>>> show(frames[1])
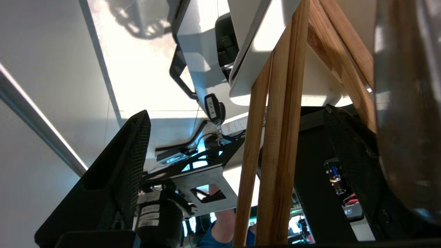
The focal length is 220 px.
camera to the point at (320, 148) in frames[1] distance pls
Maybe 35.9 cm.
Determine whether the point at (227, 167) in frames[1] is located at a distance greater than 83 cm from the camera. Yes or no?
no
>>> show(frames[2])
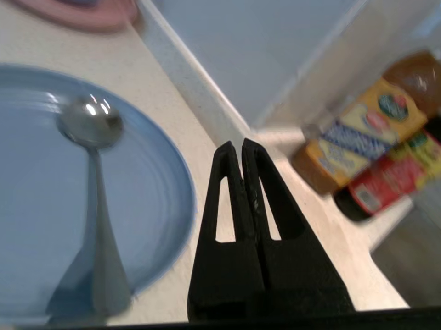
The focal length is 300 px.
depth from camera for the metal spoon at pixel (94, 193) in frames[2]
That's 23.2 cm.
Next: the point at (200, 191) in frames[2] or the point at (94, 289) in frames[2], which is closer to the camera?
The point at (94, 289) in frames[2], by the look of it.
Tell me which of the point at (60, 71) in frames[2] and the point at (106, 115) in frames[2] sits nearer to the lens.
The nearer one is the point at (106, 115) in frames[2].
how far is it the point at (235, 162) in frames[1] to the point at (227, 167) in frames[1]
My estimate is 1.8 cm.
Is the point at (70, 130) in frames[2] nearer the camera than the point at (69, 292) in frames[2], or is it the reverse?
The point at (69, 292) in frames[2] is nearer.
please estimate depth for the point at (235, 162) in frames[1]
Maybe 39.1 cm.
